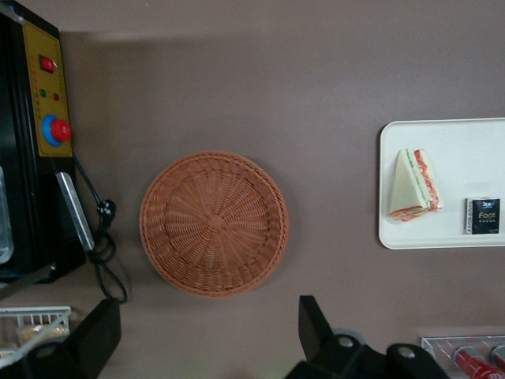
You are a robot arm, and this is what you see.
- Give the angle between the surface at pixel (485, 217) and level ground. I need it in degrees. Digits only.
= 6
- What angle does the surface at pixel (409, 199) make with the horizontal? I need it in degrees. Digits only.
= 73
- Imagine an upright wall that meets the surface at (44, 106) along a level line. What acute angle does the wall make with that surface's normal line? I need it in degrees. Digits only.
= 88
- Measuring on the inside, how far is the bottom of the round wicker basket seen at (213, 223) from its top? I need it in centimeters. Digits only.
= 5
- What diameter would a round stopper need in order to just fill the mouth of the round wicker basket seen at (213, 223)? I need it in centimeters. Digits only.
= 28
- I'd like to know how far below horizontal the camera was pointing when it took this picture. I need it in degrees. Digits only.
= 83
